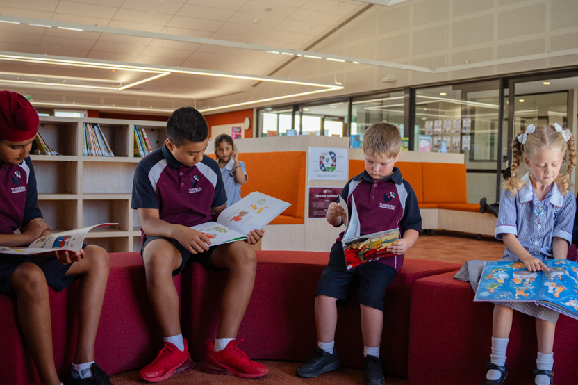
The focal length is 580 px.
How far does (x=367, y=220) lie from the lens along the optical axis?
7.51 ft

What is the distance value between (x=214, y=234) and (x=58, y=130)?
2602 millimetres

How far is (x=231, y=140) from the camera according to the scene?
179 inches

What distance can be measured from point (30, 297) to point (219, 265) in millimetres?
793

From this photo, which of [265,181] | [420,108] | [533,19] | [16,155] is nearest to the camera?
[16,155]

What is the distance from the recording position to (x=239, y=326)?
7.75 ft

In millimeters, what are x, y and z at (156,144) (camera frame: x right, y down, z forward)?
(-1014, -368, 4555)

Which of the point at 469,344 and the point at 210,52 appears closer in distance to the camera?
the point at 469,344

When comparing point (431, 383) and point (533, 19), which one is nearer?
point (431, 383)

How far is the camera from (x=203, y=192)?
95.3 inches

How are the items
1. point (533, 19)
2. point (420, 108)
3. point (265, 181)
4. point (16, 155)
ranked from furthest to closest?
point (420, 108)
point (533, 19)
point (265, 181)
point (16, 155)

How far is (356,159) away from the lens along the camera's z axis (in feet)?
19.7

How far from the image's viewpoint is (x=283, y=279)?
243cm

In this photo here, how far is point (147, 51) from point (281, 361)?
11.0 m

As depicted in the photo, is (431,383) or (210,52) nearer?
(431,383)

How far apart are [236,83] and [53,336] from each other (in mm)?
13990

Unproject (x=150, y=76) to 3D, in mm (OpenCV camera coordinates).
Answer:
(-3408, -2857, 14714)

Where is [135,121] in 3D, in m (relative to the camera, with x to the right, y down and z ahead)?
(-1.15, -0.53, 4.50)

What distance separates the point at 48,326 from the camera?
174cm

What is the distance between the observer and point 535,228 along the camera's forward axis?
2017mm

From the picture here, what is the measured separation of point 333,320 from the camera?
2.23 m

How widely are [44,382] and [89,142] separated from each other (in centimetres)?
272

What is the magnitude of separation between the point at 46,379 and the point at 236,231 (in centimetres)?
83
